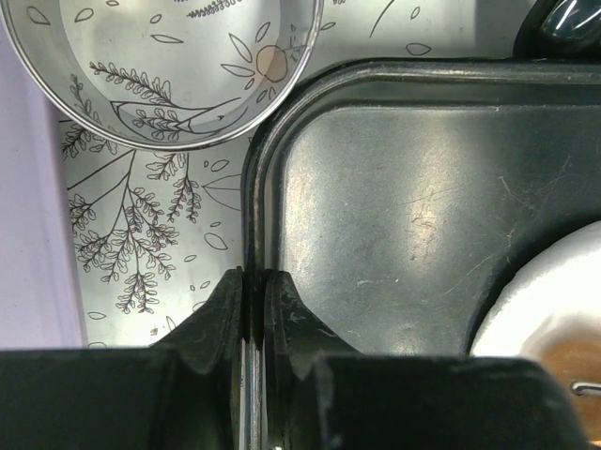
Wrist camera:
depth from camera for pixel (4, 366)
Answer in a sentence.
Answer: Pixel (4, 366) lies at roughly 30 mm from the camera.
Is it pixel (207, 116) or pixel (537, 347) that's farther from the camera? Answer in a sentence.
Answer: Given pixel (207, 116) and pixel (537, 347), the farther one from the lens is pixel (537, 347).
Depth of pixel (506, 18) from the viewer? Answer in a sentence.
Answer: Pixel (506, 18) has a depth from the camera of 145 mm.
Find the depth of pixel (584, 252). Answer in a sentence.
Answer: The camera is separated from pixel (584, 252) by 173 mm.
